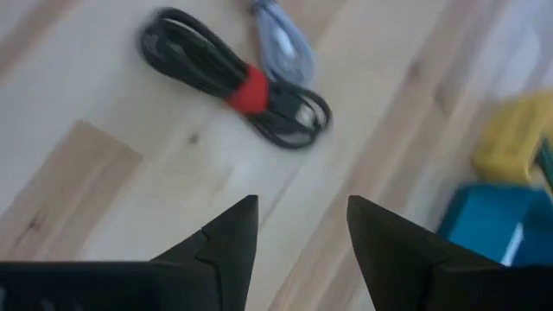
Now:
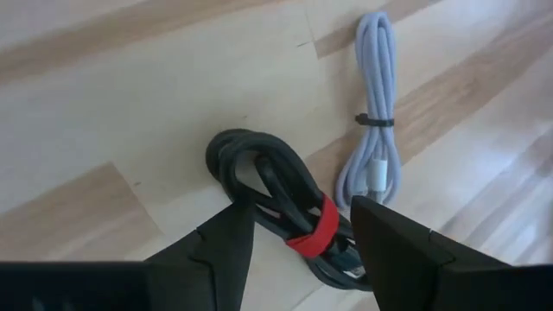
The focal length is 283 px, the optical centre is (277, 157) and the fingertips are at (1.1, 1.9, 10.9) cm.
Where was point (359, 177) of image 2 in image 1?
[273, 54]
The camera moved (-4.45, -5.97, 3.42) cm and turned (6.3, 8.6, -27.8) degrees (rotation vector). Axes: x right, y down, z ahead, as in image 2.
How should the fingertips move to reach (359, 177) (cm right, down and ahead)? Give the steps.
In image 1: (273, 54)
Lens distortion: small
With the camera's turn undone = (273, 54) rotated by (-6.3, -8.6, 27.8) degrees = (273, 87)
Shift in y = 87 - 177 = -90 px
Pixels from centre = 87 - 157 = -70 px
Depth = (focal length × move down - pixels from centre × move ahead) / shift = (283 × (-5.97) - (-70) × 3.42) / (-90) = (-1689.51 - (-239.4)) / (-90) = -1450.11 / (-90) = 16.1 cm
Right of the camera = (x - centre x) × depth / focal length = (359 - 277) × 16.1 / 283 = 4.7 cm
Down from the camera = (y - centre y) × depth / focal length = (177 - 157) × 16.1 / 283 = 1.1 cm
Offset = (right, down, depth) - fingertips = (4.7, 1.1, 16.1) - (1.1, 1.9, 10.9) = (3.6, -0.8, 5.2) cm
Between the fingers? no
